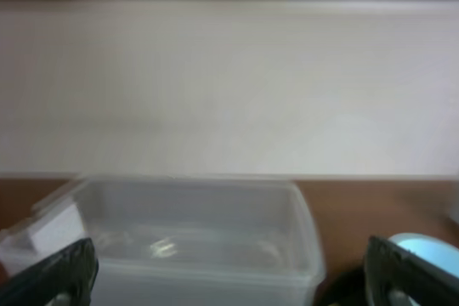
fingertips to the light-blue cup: 30 cm.
